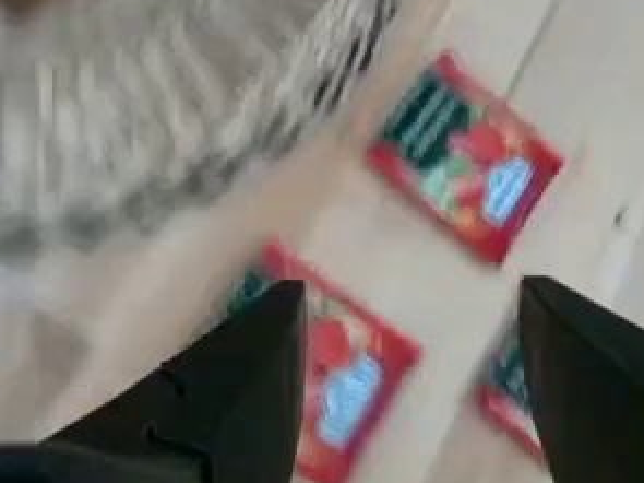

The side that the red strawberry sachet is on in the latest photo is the right.
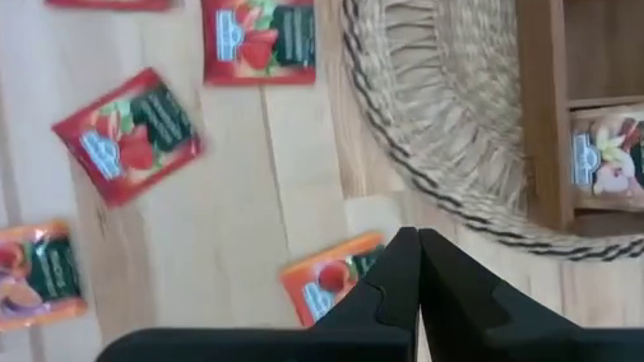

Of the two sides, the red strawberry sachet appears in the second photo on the left.
